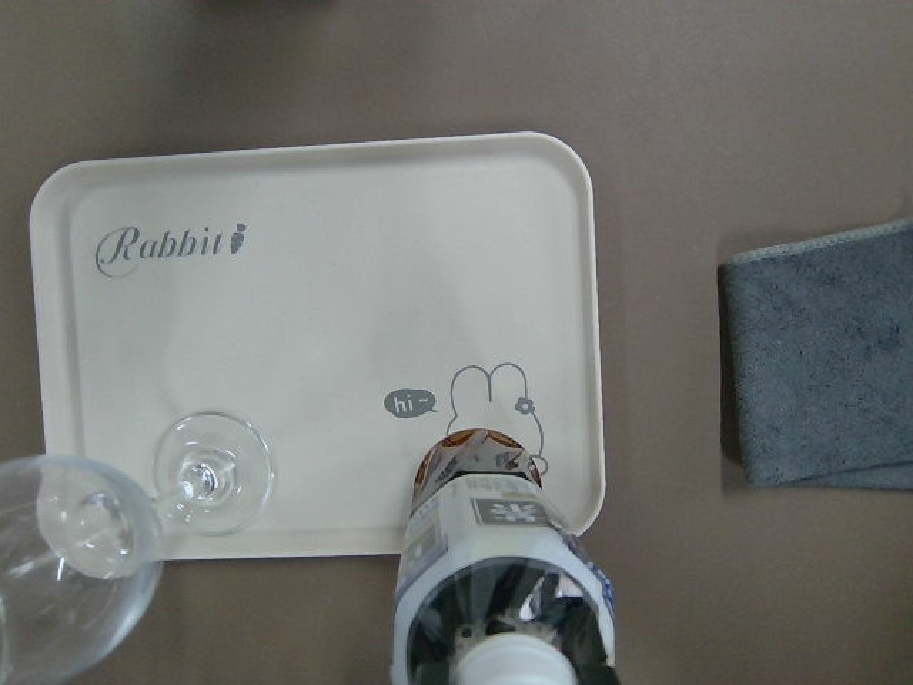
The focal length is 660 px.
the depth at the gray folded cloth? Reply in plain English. Estimated at 13.4 inches.
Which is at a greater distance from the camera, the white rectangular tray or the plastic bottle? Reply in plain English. The white rectangular tray, by depth.
